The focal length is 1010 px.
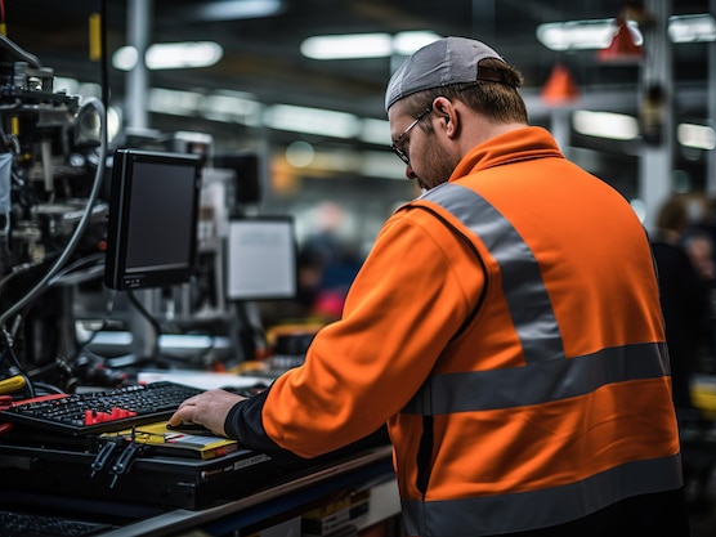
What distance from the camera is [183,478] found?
5.05ft

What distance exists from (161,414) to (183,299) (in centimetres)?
142

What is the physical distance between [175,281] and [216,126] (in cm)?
766

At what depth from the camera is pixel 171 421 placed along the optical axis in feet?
5.65

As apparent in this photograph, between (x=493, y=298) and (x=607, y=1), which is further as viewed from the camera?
(x=607, y=1)

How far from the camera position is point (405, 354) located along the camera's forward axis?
4.67ft

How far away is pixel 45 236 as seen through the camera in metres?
2.35

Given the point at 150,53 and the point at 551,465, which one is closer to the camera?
the point at 551,465

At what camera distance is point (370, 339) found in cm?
143

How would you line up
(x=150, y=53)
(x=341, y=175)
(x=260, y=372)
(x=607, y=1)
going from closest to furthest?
(x=260, y=372) < (x=150, y=53) < (x=607, y=1) < (x=341, y=175)

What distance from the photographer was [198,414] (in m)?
1.69

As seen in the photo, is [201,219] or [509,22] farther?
[509,22]

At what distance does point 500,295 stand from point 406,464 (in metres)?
0.31

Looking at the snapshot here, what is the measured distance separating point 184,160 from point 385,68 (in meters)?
8.43

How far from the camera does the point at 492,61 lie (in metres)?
1.64

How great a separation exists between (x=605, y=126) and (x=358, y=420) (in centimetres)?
1069

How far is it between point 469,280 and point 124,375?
125 cm

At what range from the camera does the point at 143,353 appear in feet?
10.4

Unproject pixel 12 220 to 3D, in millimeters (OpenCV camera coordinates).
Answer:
(-776, -107, 2244)

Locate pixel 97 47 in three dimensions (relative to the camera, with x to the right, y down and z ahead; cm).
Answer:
(-71, -60, 273)

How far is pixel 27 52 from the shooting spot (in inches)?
90.1

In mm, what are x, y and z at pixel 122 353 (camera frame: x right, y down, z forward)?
(-791, 286, 3371)

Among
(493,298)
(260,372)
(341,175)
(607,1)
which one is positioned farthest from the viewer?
(341,175)
